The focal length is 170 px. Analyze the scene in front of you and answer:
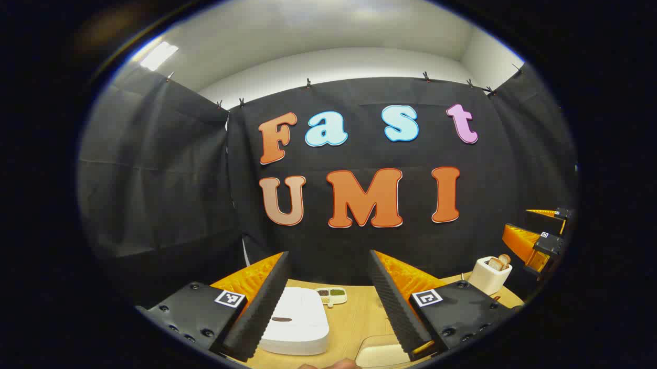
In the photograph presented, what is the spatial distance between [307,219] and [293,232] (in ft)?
0.446

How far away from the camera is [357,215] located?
773 mm

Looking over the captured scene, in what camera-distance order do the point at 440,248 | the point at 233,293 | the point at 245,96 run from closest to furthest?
the point at 233,293
the point at 440,248
the point at 245,96

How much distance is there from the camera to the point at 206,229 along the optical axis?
72.8 centimetres

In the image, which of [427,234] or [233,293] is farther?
[427,234]

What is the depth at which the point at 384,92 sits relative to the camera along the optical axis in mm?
783

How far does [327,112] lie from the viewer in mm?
873

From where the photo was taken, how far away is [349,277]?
30.63 inches

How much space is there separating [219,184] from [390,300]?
1141 mm

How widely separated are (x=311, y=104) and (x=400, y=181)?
721mm

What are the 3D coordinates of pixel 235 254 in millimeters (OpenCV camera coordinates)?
(-624, 540, 917)

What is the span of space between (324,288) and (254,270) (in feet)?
2.699

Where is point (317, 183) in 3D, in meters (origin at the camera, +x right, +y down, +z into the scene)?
(-0.055, -0.008, 0.851)

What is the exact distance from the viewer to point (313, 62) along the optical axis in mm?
1099

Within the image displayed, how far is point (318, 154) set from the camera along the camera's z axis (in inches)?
34.08

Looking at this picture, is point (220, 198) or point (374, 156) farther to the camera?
point (220, 198)

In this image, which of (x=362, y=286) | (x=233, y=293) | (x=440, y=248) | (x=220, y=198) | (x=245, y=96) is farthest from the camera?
(x=245, y=96)

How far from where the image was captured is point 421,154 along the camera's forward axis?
27.65 inches

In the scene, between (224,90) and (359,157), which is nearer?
(359,157)

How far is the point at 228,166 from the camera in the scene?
1.060 meters

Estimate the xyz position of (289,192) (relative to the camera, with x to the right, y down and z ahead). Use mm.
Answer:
(-217, 48, 913)

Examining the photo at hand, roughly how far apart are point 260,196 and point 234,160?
370mm

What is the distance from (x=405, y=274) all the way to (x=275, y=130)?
1.070 metres
